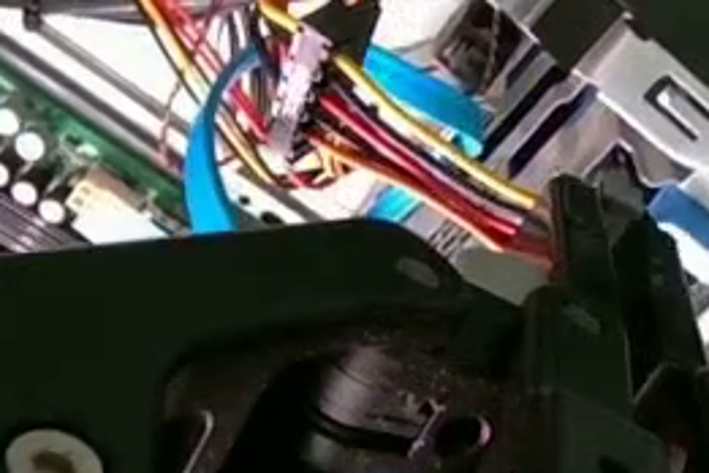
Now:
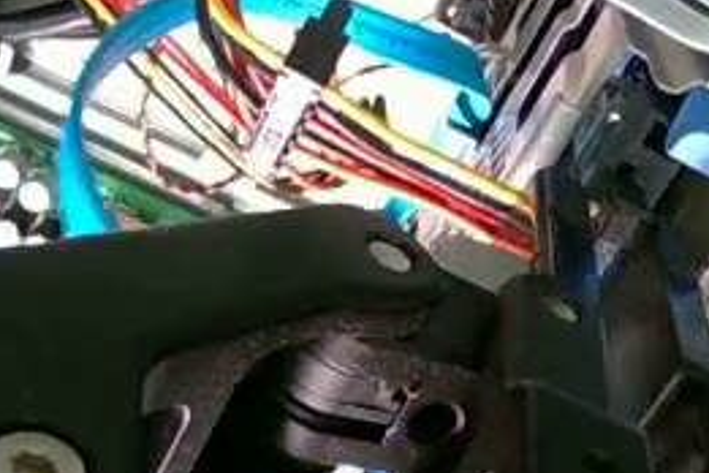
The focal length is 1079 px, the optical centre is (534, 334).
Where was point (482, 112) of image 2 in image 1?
[473, 151]
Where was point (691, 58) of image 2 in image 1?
[670, 165]
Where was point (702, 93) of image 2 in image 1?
[673, 190]
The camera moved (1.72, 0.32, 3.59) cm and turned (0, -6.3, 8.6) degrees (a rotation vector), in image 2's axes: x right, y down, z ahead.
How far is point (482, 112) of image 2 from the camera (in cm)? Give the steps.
In image 1: (473, 151)
Lens distortion: small
With the camera's turn undone = (473, 151) rotated by (0, 6.3, -8.6) degrees = (565, 154)
Disparity in x = 565 − 482 = 83 px
Pixels from centre = 565 − 534 = 31 px
Depth = (focal length × move right − pixels from centre × move ahead) / disparity = (1079 × 1.72 − 31 × 3.59) / 83 = (1855.88 − 111.29) / 83 = 1744.59 / 83 = 21.0 cm
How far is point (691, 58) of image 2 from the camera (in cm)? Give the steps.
In image 1: (670, 165)
Lens distortion: small
With the camera's turn undone = (670, 165) rotated by (0, 6.3, -8.6) degrees = (765, 134)
Disparity in y = 134 − 58 = 76 px
Pixels from centre = 134 − 334 = -200 px
Depth = (focal length × move down − pixels from centre × move ahead) / disparity = (1079 × 0.32 − (-200) × 3.59) / 76 = (345.28 − (-718)) / 76 = 1063.28 / 76 = 14.0 cm
